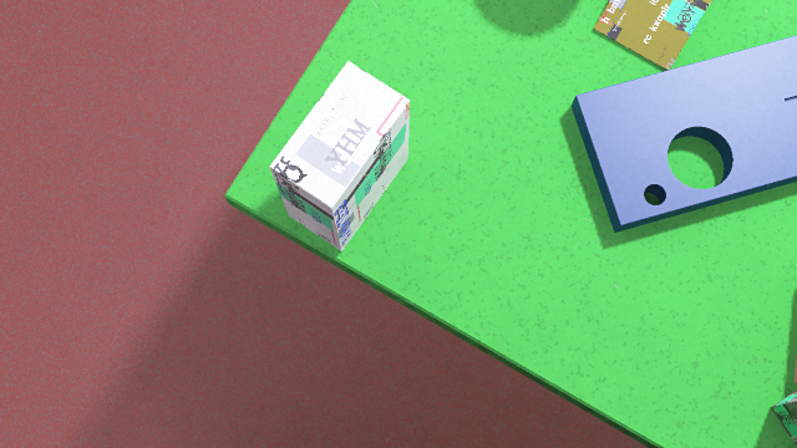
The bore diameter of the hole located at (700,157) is 2.0 inches.
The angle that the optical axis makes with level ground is 76°.
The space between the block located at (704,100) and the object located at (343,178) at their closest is 5.4 inches.
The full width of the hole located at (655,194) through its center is 0.7 inches.
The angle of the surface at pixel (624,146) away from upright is 90°.
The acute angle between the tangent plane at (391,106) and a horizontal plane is 0°.
